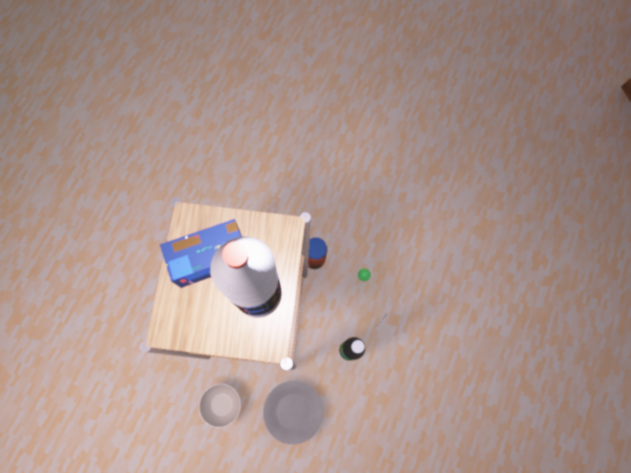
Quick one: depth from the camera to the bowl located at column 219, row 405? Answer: 1.35 m, roughly.
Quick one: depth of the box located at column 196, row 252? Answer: 0.81 m, roughly.
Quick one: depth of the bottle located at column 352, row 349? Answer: 1.19 m, roughly.
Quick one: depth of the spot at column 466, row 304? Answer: 1.45 m, roughly.
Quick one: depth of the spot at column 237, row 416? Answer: 1.31 m, roughly.
